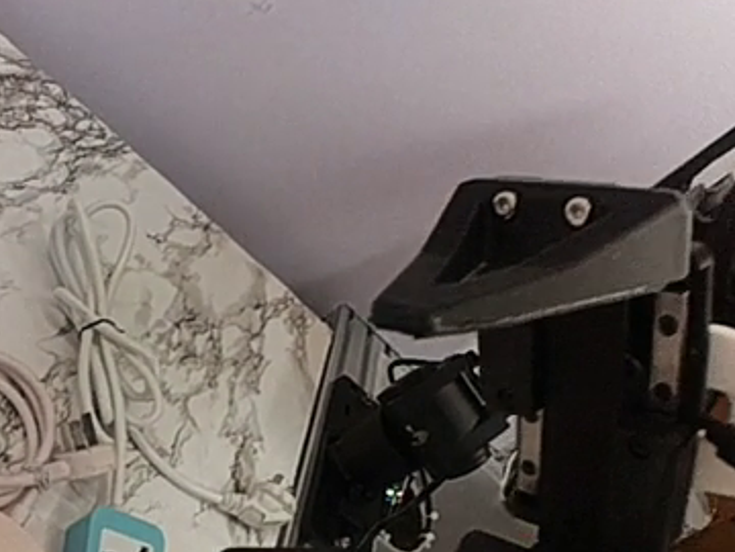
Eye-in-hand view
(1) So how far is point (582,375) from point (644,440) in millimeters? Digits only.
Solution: 27
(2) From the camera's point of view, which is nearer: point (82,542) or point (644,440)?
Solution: point (644,440)
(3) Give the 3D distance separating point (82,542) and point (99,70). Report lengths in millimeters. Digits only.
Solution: 492
